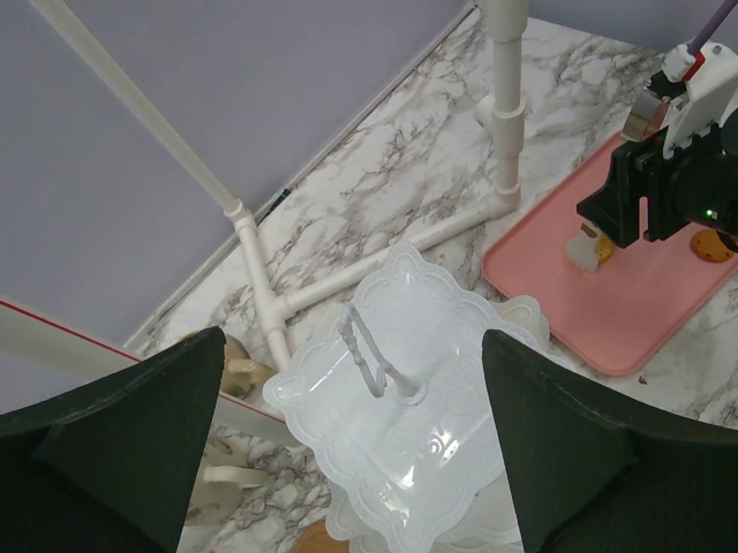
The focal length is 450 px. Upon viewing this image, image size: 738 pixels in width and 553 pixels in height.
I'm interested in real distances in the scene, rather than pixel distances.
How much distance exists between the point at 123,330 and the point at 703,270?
79.7 cm

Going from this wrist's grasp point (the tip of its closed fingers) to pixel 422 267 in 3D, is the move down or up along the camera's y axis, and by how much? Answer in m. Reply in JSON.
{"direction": "up", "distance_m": 0.029}

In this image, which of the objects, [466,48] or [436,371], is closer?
[436,371]

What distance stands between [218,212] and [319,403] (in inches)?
19.74

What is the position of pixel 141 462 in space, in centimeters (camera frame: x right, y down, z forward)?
(-4.9, 3.8, 9.5)

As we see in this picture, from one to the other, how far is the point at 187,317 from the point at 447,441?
0.55 meters

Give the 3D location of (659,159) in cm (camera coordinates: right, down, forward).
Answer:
(23.2, -9.9, 36.2)

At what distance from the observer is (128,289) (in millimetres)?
672

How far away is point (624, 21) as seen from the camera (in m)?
0.71

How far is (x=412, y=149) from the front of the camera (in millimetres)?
722

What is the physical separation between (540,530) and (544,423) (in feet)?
0.08

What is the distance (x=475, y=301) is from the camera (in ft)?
0.97

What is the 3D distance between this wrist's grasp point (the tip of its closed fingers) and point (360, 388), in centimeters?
15.5

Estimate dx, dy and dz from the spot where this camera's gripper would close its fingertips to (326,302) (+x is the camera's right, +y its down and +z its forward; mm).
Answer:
(-58, 10, 488)

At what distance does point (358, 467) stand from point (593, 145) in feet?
1.86

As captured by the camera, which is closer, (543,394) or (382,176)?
(543,394)

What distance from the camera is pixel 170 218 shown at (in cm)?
65.7

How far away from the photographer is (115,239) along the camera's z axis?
61.6 cm

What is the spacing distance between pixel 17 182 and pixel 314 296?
366 mm

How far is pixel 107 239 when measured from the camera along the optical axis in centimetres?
60.8

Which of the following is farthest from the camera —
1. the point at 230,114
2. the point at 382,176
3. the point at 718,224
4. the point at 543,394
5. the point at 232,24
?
the point at 382,176

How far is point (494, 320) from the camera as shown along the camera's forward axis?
0.29 m

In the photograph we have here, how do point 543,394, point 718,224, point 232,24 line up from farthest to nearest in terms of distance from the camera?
point 232,24 → point 718,224 → point 543,394

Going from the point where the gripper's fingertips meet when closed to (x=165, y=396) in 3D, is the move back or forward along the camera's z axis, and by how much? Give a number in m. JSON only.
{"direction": "back", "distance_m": 0.043}

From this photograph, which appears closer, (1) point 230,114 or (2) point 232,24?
(2) point 232,24

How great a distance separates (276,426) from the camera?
1.481 feet

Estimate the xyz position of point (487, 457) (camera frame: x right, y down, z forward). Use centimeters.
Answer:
(6.5, 9.9, 25.4)
